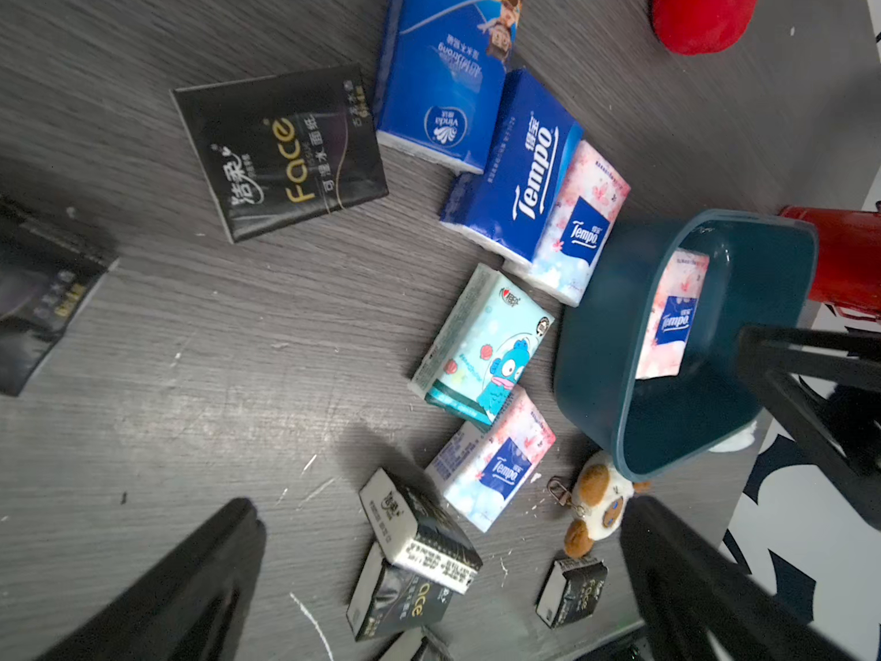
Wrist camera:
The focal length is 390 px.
For the dark blue pack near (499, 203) versus the red plush apple in the camera frame, the vertical direction is down.
In this photo, the way the red plush apple must go, left or right, to reach the dark blue pack is left.
